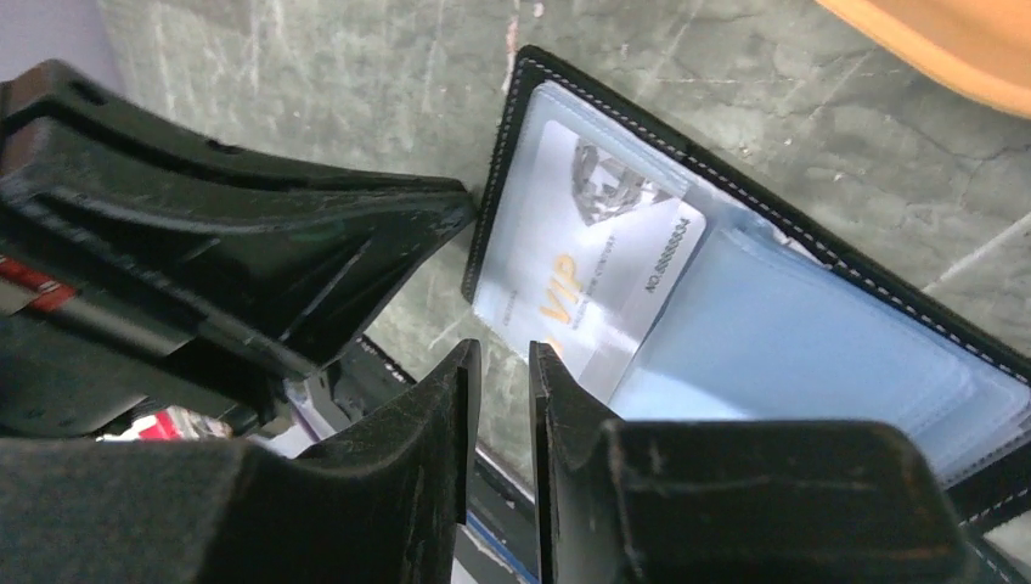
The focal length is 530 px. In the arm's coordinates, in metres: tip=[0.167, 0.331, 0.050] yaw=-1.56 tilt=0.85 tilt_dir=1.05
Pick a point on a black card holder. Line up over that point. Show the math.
Black card holder: at (990, 495)
Where the gripper would land: (577, 314)
Gap right in the picture ≈ 0.107 m
Gap up in the picture ≈ -0.006 m
Picture right, in the arm's axes = (cos(yaw), sin(yaw)) = (cos(-1.56), sin(-1.56)) = (0.011, -1.000)
Picture up, in the arm's axes = (-sin(yaw), cos(yaw)) = (1.000, 0.011)
Move = gap right × picture right + gap up × picture up = 0.107 × (0.011, -1.000) + (-0.006) × (1.000, 0.011) = (-0.005, -0.107) m
Goal = tip + move = (0.167, 0.331) + (-0.005, -0.107) = (0.162, 0.224) m
Distance to move = √((-0.005)² + (-0.107)²) = 0.107 m
Lined up before moving (within 0.02 m)? 0.107 ≥ 0.02, so no
